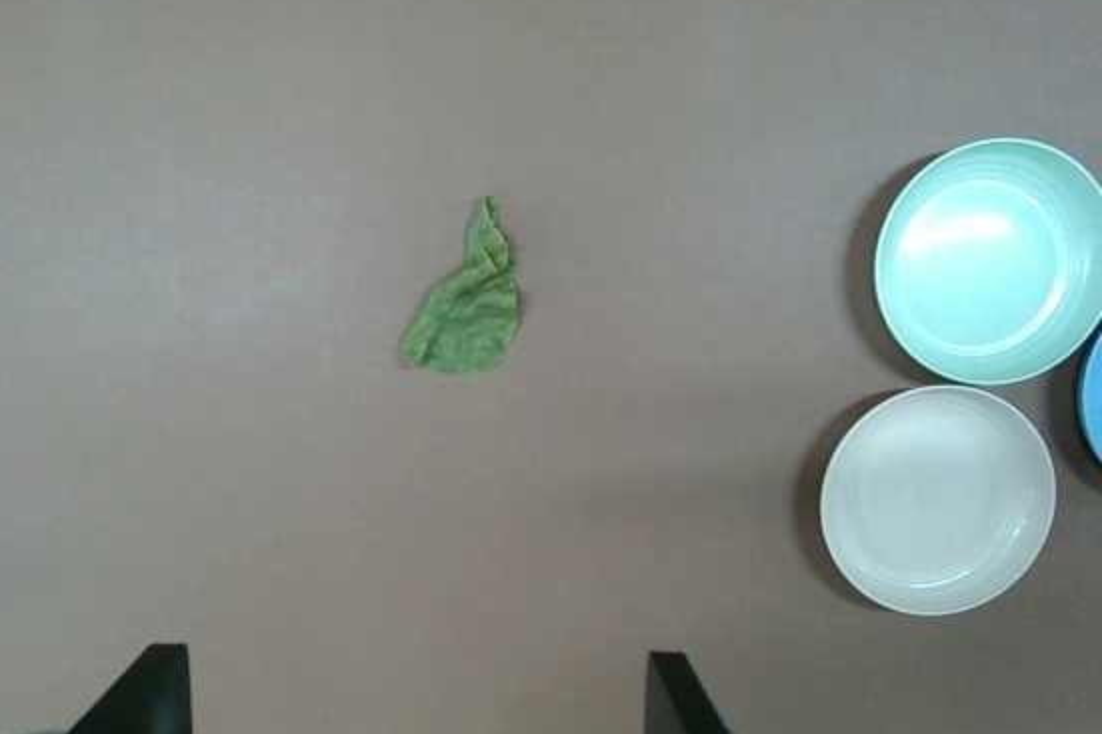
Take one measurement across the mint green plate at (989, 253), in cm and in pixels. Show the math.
True size ~ 19.6 cm
Opposite edges: (988, 141), (988, 383)
Apparent size = 383 - 141 = 242 px
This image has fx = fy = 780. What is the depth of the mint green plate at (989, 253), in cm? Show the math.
Depth = focal length * true size / apparent size = 780 * 19.6 / 242 = 63.2 cm
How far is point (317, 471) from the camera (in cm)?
66.8
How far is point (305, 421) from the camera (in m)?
0.664
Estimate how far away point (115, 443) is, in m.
0.666
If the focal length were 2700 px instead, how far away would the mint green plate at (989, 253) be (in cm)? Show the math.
Depth = focal length * true size / apparent size = 2700 * 19.6 / 242 = 218.7 cm
